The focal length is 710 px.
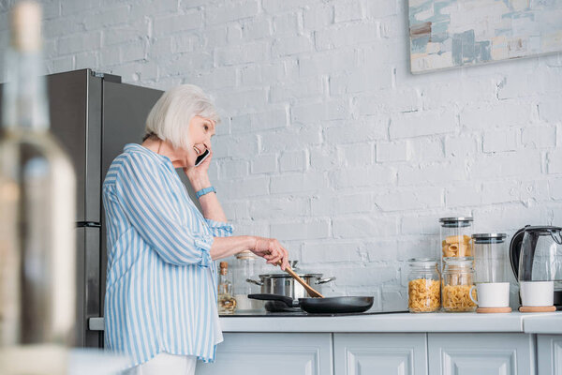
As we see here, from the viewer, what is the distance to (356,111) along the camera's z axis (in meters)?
2.81

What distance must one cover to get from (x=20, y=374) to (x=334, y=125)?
2.58 m

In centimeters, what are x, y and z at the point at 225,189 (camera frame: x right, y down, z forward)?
(-24, 1, 307)

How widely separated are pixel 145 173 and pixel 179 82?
1.25 metres

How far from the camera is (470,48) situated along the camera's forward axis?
2590 millimetres

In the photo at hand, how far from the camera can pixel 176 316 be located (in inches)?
81.3

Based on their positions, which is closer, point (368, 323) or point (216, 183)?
point (368, 323)

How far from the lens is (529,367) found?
183cm

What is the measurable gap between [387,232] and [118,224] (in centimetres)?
108

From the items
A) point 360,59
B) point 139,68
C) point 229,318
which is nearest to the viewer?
point 229,318

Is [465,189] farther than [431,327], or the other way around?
[465,189]

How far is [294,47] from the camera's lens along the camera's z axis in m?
2.98

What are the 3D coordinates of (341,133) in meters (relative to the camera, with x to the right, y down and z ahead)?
(0.24, -0.22, 2.83)

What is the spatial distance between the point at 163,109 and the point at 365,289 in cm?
106

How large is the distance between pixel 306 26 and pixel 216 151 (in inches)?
26.1

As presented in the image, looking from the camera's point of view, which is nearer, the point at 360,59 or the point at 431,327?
the point at 431,327

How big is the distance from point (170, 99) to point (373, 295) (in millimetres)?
1087

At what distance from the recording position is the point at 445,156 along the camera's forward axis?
2.63m

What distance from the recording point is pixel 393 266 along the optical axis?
8.82ft

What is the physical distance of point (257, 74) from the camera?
3.05 metres

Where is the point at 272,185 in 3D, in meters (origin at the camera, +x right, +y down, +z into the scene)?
(-0.04, -0.01, 2.96)

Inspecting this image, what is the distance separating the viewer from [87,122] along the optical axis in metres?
2.74

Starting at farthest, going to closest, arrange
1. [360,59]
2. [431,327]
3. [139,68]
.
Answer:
1. [139,68]
2. [360,59]
3. [431,327]
